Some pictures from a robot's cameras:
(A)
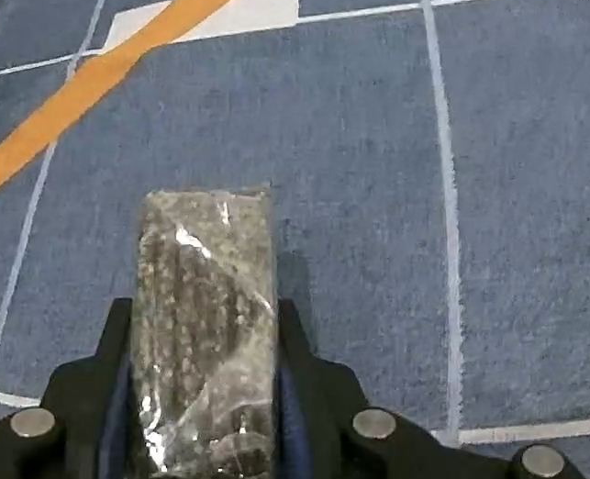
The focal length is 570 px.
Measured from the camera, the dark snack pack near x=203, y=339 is 0.098 meters away.
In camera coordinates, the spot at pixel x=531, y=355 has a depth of 0.120 meters.
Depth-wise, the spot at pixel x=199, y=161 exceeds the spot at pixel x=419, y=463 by 0.087 meters.
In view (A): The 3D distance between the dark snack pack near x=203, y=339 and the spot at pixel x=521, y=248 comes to 0.080 meters.
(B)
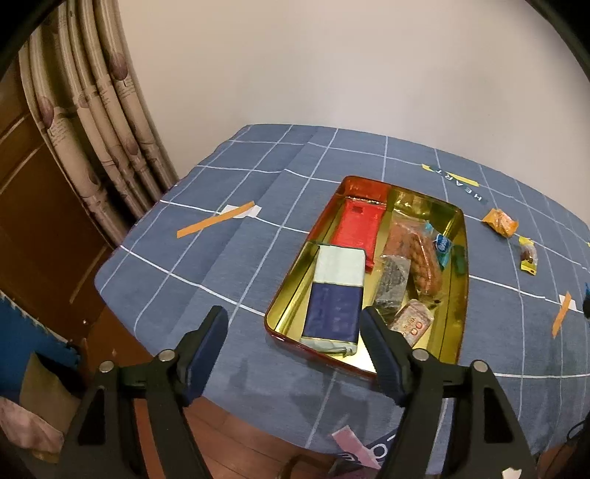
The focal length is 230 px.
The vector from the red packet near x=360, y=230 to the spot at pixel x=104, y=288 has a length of 0.414 meters.
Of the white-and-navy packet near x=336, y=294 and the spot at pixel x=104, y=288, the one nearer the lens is the white-and-navy packet near x=336, y=294.
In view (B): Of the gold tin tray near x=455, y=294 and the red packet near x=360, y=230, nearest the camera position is the gold tin tray.
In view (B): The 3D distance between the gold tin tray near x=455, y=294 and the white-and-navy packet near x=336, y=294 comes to 0.140 meters.
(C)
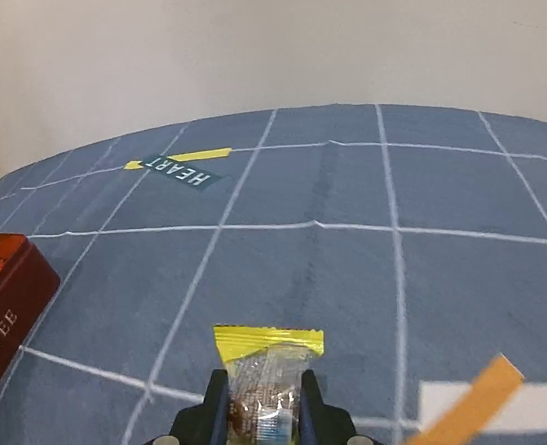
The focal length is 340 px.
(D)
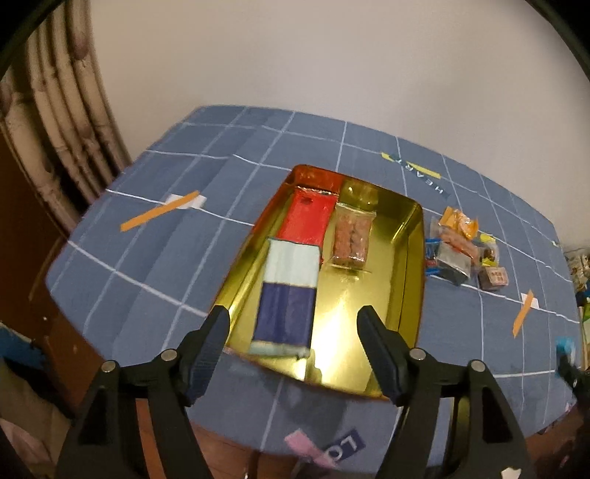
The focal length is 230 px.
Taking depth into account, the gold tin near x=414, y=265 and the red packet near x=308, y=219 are 0.139 meters apart.
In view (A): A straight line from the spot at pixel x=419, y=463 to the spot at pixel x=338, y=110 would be 0.108 meters long.
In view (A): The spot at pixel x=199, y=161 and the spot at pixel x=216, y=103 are 0.021 meters apart.
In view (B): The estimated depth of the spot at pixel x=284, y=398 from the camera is 0.183 meters.
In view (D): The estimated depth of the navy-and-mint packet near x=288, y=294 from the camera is 0.215 meters.
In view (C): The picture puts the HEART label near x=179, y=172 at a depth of 0.340 meters.
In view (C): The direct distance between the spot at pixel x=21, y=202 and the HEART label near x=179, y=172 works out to 0.297 meters.
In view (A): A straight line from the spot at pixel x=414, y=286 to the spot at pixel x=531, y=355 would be 0.033 meters long.
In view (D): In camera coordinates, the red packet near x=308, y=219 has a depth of 0.275 meters.
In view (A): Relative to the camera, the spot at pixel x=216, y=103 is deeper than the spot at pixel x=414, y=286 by 0.036 meters.
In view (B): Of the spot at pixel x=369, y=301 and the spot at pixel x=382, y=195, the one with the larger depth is the spot at pixel x=382, y=195.
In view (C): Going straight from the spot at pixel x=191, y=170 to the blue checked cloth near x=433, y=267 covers 0.246 meters.
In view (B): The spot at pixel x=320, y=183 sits 0.376 meters from the camera.
